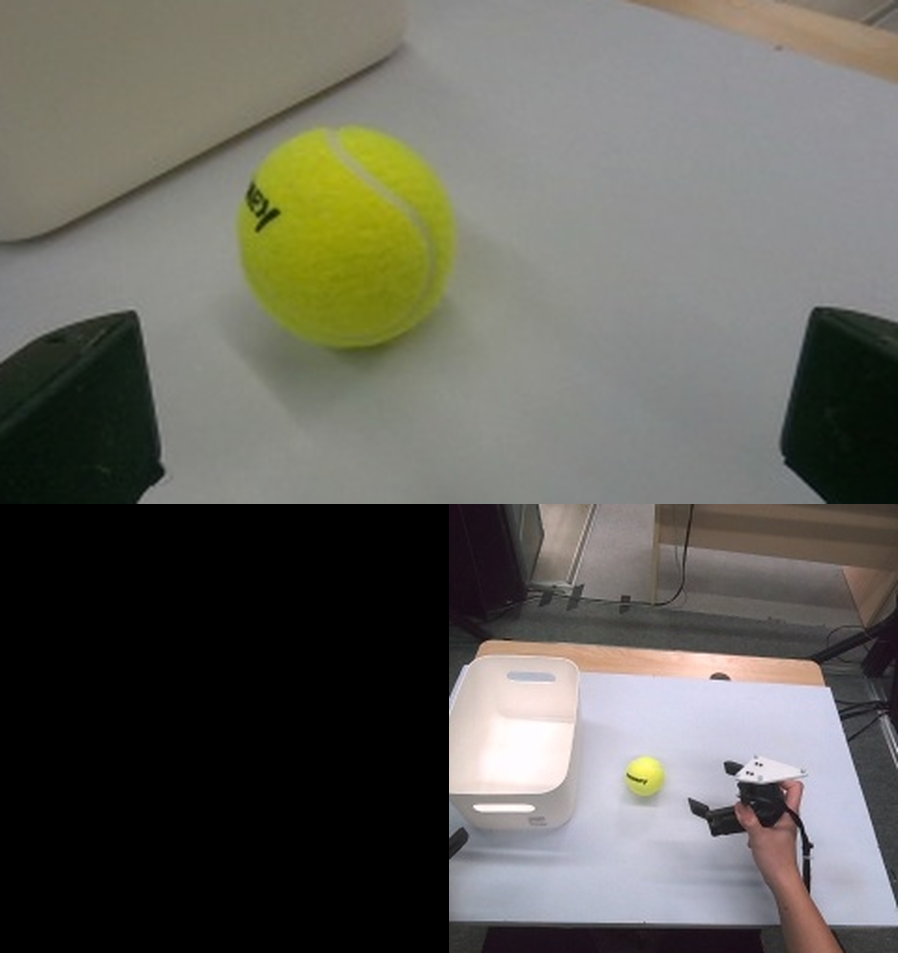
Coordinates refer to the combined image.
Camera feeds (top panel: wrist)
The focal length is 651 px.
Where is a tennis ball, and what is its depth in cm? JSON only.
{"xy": [350, 234], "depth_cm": 17.2}
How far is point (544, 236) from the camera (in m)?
0.249
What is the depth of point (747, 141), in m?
0.281
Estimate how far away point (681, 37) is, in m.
0.349
